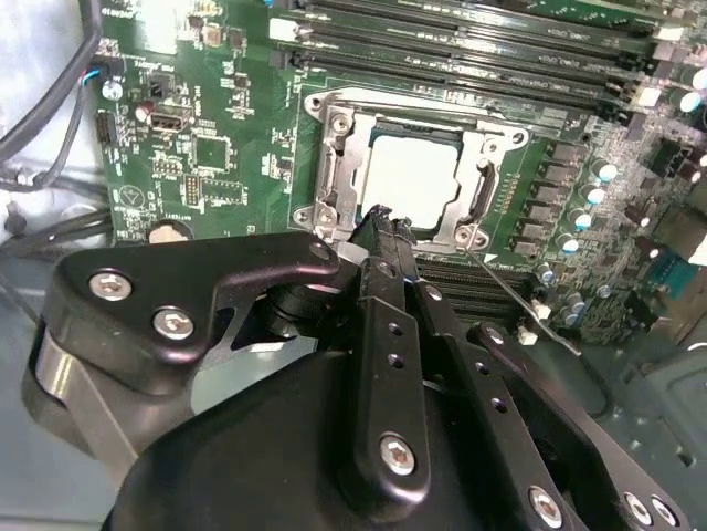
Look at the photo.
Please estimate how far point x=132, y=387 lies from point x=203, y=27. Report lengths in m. 0.159 m.
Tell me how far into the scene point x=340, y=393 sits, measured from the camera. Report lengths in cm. 7.8 cm.
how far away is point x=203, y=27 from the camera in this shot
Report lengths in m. 0.174 m.
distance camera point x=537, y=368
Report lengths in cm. 10.9 cm.
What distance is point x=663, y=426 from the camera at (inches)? 8.1 in.
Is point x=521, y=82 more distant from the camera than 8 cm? Yes.
